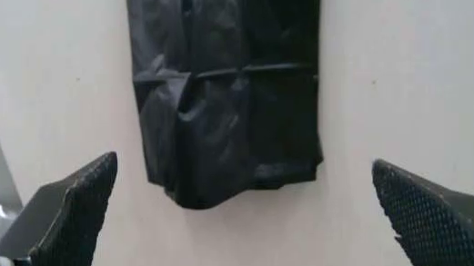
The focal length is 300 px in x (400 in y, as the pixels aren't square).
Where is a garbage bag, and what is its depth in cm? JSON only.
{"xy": [224, 10], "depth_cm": 38.3}
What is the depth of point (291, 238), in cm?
53.9
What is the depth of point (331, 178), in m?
0.47
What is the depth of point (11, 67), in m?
0.60
